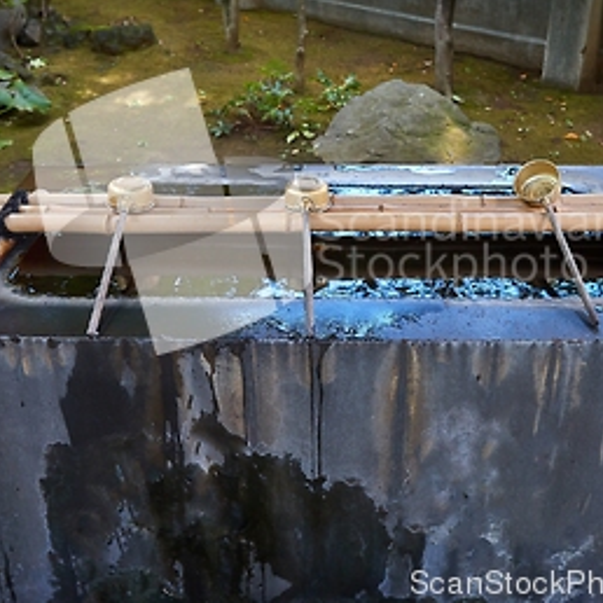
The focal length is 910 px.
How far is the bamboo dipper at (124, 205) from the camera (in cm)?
222.1
